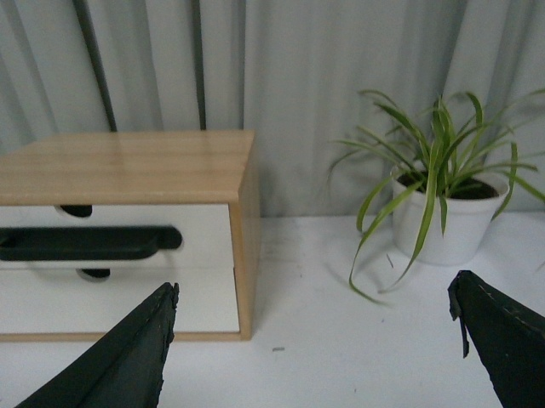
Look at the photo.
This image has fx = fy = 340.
How far back from the lens is the surface at (447, 150)? (Unit: m) Reply in plain English.

The range from the camera to the surface at (447, 150) is 0.523 m.

Does the surface at (27, 76) appear closer to the camera than the surface at (183, 262) in this picture? (Y/N)

N

In three-dimensional space, how far apart are the surface at (265, 299) and the surface at (447, 150)? (Unit: m) Reply in plain English.

As the crow flies, the surface at (265, 299) to the surface at (447, 150) is 0.362 m.

Say the depth of the surface at (265, 299). (Unit: m) Reply in plain English.

The z-distance from the camera to the surface at (265, 299) is 0.509 m.

Please compute the straight-line distance between the surface at (183, 262) and the surface at (106, 342). (Unit: m) Reply in plain English.

Straight-line distance, the surface at (183, 262) to the surface at (106, 342): 0.309 m.

Measure the straight-line distance from the surface at (27, 76) to the surface at (272, 331). (Unit: m) Reply in plain English.

distance from the surface at (27, 76) to the surface at (272, 331) is roughly 0.571 m

